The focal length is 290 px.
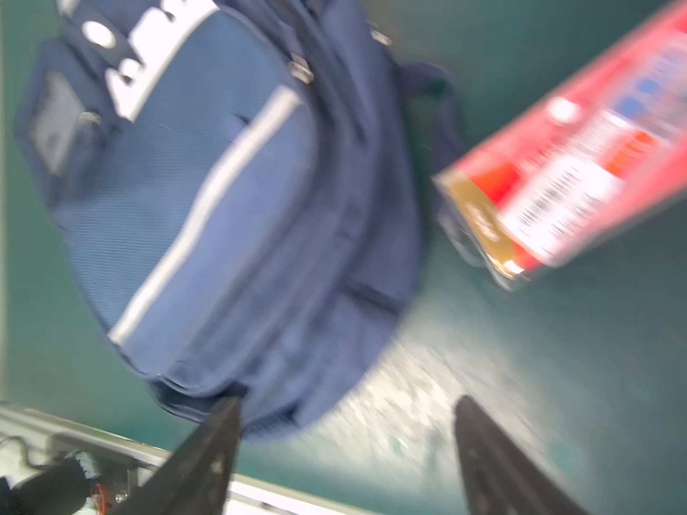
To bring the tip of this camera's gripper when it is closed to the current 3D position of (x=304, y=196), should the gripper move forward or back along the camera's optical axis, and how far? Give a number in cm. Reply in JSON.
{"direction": "forward", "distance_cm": 7.5}

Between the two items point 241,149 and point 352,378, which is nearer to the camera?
point 241,149

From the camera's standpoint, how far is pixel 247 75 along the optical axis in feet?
0.55

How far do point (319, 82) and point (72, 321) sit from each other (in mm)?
503

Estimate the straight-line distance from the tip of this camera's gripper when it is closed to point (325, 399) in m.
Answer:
0.13

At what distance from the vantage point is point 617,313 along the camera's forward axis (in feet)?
0.58

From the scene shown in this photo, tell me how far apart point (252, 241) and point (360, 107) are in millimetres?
104

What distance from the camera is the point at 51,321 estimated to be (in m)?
0.45

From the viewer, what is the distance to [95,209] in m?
0.22

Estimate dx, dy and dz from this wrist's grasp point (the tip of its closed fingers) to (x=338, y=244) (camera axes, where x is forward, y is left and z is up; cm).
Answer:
(9.1, 0.1, 5.6)

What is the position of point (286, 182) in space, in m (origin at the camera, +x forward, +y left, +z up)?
(0.163, 0.032, 0.040)

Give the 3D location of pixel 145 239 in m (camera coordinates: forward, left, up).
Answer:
(0.203, 0.140, 0.012)

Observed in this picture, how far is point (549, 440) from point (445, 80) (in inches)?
9.59

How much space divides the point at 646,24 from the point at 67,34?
436 millimetres

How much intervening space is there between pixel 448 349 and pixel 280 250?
140 mm

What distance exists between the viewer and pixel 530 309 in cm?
19.4

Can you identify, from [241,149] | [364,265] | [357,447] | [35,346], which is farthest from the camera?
[35,346]

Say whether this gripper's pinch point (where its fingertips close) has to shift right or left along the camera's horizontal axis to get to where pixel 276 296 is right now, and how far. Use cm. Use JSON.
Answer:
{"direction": "left", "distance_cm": 4.1}

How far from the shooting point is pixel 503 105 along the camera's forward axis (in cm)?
19.7

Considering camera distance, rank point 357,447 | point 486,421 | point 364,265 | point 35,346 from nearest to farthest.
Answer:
point 486,421 → point 364,265 → point 357,447 → point 35,346

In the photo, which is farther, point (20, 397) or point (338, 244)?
point (20, 397)

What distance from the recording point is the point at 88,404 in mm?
414

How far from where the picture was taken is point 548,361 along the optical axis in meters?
0.19

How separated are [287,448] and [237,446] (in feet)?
0.69

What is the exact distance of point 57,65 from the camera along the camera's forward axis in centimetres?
25.3

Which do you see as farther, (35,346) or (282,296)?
(35,346)

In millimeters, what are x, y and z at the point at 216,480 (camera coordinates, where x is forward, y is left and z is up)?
(85, 37, -61)
